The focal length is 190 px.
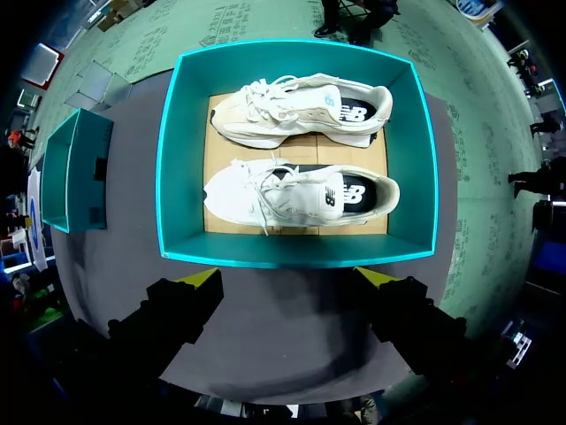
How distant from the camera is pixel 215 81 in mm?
269

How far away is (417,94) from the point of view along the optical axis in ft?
0.640

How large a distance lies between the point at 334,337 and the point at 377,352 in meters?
0.168

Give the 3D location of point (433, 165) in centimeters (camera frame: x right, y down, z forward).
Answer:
(19.7, -5.1, 19.2)

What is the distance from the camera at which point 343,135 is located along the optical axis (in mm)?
293

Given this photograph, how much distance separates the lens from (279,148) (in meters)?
0.324

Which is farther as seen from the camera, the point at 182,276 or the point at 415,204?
the point at 182,276

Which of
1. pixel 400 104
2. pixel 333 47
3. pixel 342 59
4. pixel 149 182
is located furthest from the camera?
pixel 149 182

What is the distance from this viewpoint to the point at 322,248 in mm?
248

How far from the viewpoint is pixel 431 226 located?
0.199 m

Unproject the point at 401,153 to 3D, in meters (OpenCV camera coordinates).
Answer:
(0.197, -0.085, 0.271)

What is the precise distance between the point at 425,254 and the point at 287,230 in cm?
22.7

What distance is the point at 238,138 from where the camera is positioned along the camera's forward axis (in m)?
0.286

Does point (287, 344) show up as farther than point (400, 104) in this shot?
Yes

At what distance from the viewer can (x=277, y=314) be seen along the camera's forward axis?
339 mm

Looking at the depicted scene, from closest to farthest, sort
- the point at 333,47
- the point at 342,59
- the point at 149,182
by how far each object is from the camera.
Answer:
1. the point at 333,47
2. the point at 342,59
3. the point at 149,182

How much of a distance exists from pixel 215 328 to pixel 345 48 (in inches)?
23.10

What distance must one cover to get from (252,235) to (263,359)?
12.99 inches

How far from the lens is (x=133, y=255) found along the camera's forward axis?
13.12 inches

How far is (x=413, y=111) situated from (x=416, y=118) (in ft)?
0.051

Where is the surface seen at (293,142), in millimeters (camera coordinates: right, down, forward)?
(11, -108, 324)

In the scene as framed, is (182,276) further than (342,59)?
Yes

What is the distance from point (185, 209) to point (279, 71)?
0.271m
